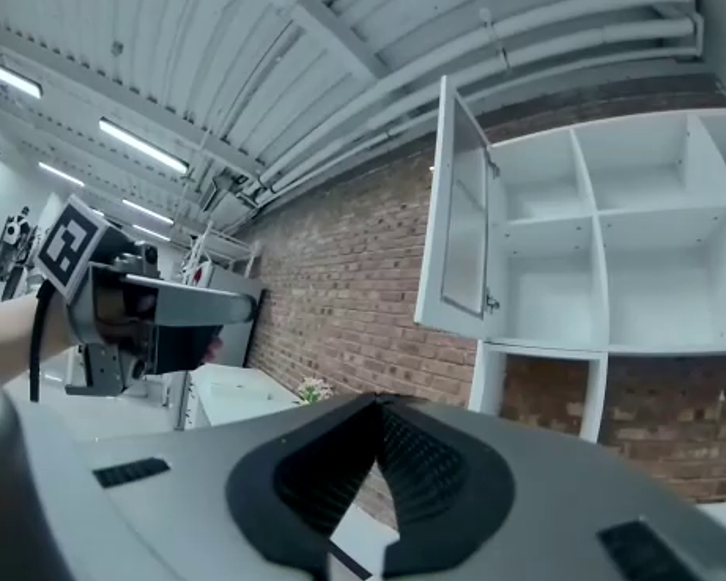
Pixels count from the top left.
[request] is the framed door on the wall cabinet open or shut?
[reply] it's swung open.
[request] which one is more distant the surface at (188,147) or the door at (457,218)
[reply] surface at (188,147)
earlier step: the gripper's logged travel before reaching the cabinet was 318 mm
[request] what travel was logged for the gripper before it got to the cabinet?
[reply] 318 mm
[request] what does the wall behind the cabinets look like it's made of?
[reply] it looks like it's made of reddish-brown brick.
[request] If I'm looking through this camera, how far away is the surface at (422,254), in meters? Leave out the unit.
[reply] 1.13
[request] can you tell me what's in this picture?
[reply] it's a tilted wide-angle view over a gripper's dark jaws, with empty white wall cabinets on a brick wall, another hand-held device with a square black and white marker on the left, and a white ceiling with pipes and strip lights.
